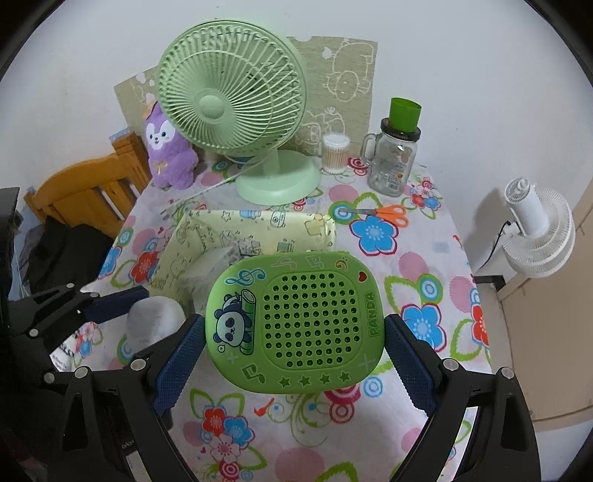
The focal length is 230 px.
How far away from the viewer does the surface at (296, 273) sit? (in centimetres)
Answer: Roughly 11.8 cm.
camera to the surface at (486, 211) distance pls
(in centimetres)
Answer: Roughly 58.1 cm.
what is distance between the surface at (486, 211) and the surface at (140, 251)
(in centimetres)
Answer: Roughly 100.6 cm.
